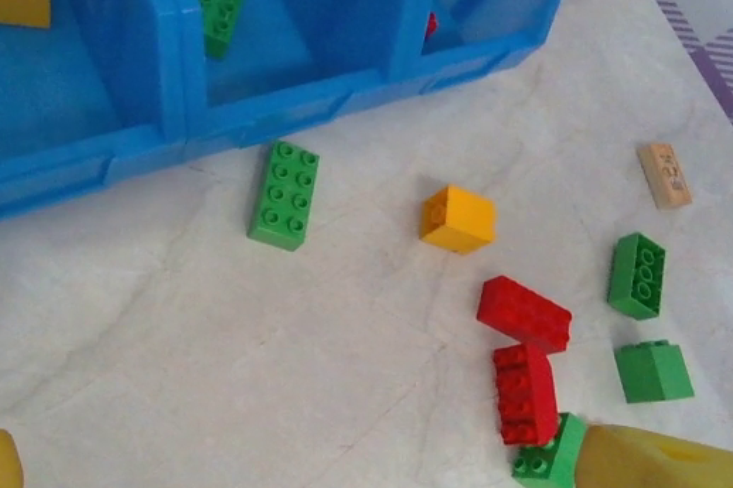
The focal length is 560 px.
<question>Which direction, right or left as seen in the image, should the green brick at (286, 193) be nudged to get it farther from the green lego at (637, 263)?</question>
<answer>left</answer>
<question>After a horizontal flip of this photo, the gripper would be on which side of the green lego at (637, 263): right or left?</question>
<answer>right</answer>
